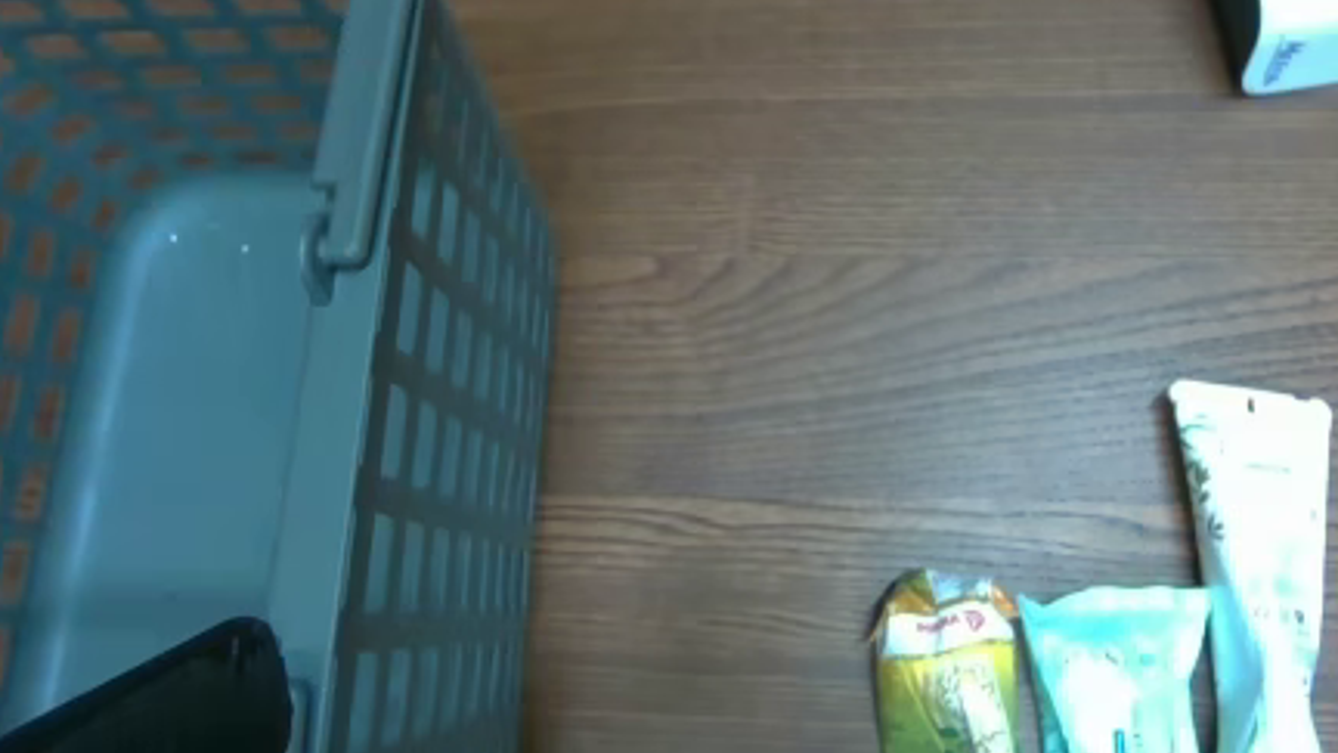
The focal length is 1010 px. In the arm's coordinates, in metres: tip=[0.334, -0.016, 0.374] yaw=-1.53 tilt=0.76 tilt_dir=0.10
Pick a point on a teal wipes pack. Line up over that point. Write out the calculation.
Teal wipes pack: at (1116, 639)
Going straight down, the gripper lands at: (838, 645)
Gap right in the image ≈ 0.119 m
Gap up in the image ≈ 0.004 m
Image right, in the arm's axes = (cos(yaw), sin(yaw)) = (cos(-1.53), sin(-1.53)) = (0.041, -0.999)
Image up, in the arm's axes = (-sin(yaw), cos(yaw)) = (0.999, 0.041)
Move = gap right × image right + gap up × image up = 0.119 × (0.041, -0.999) + 0.004 × (0.999, 0.041) = (0.009, -0.119) m
Target = tip + move = (0.334, -0.016) + (0.009, -0.119) = (0.343, -0.135) m
Length of the move = √(0.009² + (-0.119)²) = 0.119 m
Lined up before the move (within 0.02 m)? 0.119 ≥ 0.02, so no
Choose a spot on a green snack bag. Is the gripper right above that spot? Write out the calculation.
Green snack bag: at (943, 633)
Going straight down, the gripper lands at: (838, 645)
Gap right in the image ≈ 0.044 m
Gap up in the image ≈ 0.006 m
Image right, in the arm's axes = (cos(yaw), sin(yaw)) = (cos(-1.53), sin(-1.53)) = (0.041, -0.999)
Image up, in the arm's axes = (-sin(yaw), cos(yaw)) = (0.999, 0.041)
Move = gap right × image right + gap up × image up = 0.044 × (0.041, -0.999) + 0.006 × (0.999, 0.041) = (0.008, -0.044) m
Target = tip + move = (0.334, -0.016) + (0.008, -0.044) = (0.342, -0.060) m
Length of the move = √(0.008² + (-0.044)²) = 0.045 m
Lined up (within 0.02 m)? 0.045 ≥ 0.02, so no
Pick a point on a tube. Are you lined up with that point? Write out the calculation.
Tube: at (1252, 432)
Going straight down, the gripper lands at: (838, 645)
Gap right in the image ≈ 0.187 m
Gap up in the image ≈ 0.094 m
Image right, in the arm's axes = (cos(yaw), sin(yaw)) = (cos(-1.53), sin(-1.53)) = (0.041, -0.999)
Image up, in the arm's axes = (-sin(yaw), cos(yaw)) = (0.999, 0.041)
Move = gap right × image right + gap up × image up = 0.187 × (0.041, -0.999) + 0.094 × (0.999, 0.041) = (0.102, -0.183) m
Target = tip + move = (0.334, -0.016) + (0.102, -0.183) = (0.436, -0.199) m
Length of the move = √(0.102² + (-0.183)²) = 0.210 m
Lined up (within 0.02 m)? 0.210 ≥ 0.02, so no
